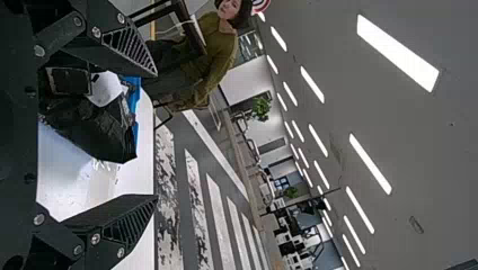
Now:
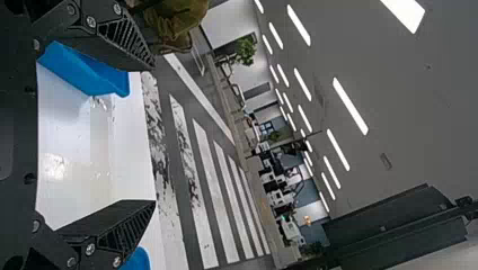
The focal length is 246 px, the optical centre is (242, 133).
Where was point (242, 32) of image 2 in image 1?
[258, 90]
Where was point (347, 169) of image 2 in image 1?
[372, 232]
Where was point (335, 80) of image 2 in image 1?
[351, 136]
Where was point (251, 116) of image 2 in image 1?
[266, 171]
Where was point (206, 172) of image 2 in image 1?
[218, 231]
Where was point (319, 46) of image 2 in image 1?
[333, 104]
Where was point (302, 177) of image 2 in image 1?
[321, 238]
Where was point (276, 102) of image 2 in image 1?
[291, 158]
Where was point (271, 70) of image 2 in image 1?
[285, 126]
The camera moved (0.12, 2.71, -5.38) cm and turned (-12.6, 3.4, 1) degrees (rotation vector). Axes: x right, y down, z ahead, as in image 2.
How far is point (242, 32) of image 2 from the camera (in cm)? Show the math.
Match in image 1: (258, 90)
Lens distortion: small
Without the rotation = (258, 90) rotated by (12.6, -3.4, -1) degrees = (243, 31)
Parallax in x = 243 - 242 = 1 px, too small to triangulate
Depth: about 762.6 cm
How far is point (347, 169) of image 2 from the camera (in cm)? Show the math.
Match in image 1: (372, 232)
Lens distortion: small
Without the rotation = (372, 232) rotated by (12.6, -3.4, -1) degrees = (348, 170)
Parallax in x = 348 - 347 = 1 px, too small to triangulate
Depth: about 656.0 cm
